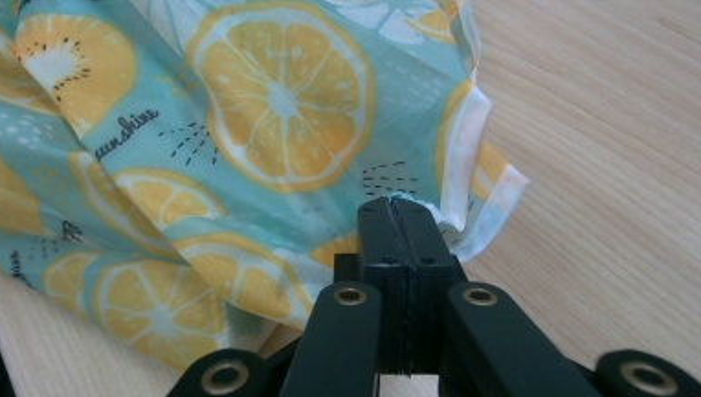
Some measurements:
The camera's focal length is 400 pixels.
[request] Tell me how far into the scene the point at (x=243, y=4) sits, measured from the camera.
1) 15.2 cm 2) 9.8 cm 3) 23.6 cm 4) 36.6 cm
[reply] 1
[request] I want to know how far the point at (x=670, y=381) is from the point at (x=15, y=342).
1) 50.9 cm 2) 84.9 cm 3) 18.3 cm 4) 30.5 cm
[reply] 3
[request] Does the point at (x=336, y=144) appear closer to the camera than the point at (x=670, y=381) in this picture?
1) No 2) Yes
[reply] 1
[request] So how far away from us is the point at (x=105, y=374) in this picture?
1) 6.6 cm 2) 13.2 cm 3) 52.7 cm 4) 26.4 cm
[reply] 2
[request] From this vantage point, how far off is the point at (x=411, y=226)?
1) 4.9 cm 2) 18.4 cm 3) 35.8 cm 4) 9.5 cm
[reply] 4
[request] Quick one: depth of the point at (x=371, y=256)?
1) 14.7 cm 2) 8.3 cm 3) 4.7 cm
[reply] 2
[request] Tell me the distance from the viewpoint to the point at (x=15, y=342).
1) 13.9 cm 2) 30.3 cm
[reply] 1
